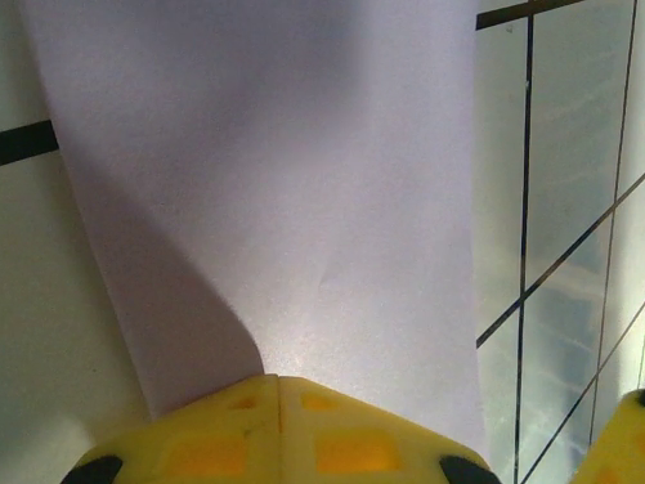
What's the forward offset of the paper at 281,135 from the fingertips along the tool axis, in cm? Answer: 2.3 cm.
Give the two-axis move, ignoring depth, that centers the gripper on the paper at 281,135. [cm] Answer: 0.1 cm to the right; 4.3 cm up.
